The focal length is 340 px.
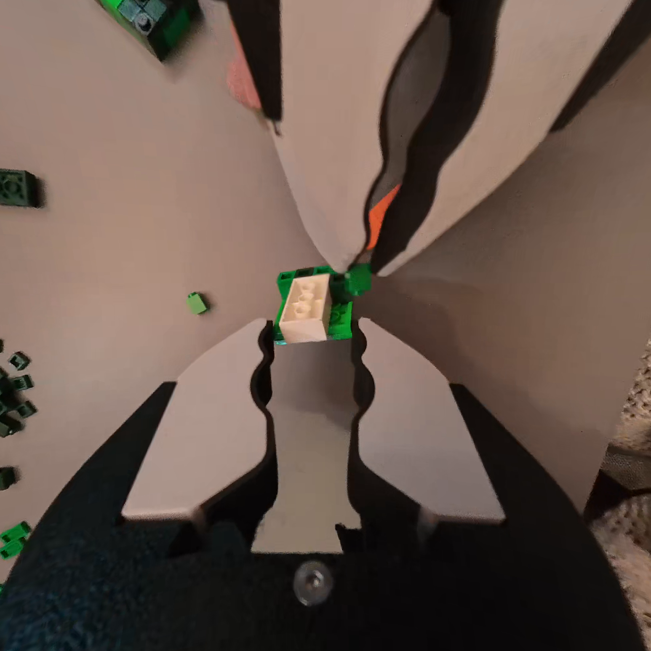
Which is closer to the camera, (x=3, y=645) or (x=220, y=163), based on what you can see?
(x=3, y=645)

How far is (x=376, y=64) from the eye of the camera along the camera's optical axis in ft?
0.224

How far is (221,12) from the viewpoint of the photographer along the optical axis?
175 mm

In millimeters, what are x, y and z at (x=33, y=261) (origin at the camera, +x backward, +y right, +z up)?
(-178, -158, 33)

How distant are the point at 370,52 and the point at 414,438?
0.255 ft

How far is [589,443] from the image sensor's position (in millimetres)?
225

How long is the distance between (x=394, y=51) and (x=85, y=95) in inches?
7.15

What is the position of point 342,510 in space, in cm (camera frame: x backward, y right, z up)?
(-21.3, 1.1, -12.1)

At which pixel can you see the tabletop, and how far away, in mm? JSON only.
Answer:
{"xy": [124, 205], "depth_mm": 180}

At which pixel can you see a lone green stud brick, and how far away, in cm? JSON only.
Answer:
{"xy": [197, 303], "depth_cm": 18.2}

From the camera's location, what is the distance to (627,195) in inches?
8.17

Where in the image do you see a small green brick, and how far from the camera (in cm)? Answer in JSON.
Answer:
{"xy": [358, 281], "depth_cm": 12.3}

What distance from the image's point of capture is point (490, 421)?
8.3cm

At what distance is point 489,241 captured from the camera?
20.3cm

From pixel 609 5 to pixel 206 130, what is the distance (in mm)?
166

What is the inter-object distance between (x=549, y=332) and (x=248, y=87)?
0.714 feet

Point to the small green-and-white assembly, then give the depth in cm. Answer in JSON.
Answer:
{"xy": [314, 308], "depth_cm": 12.9}

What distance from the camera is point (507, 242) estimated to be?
204 millimetres

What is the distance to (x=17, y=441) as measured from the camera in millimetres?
187

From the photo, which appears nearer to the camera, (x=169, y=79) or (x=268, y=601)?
(x=268, y=601)
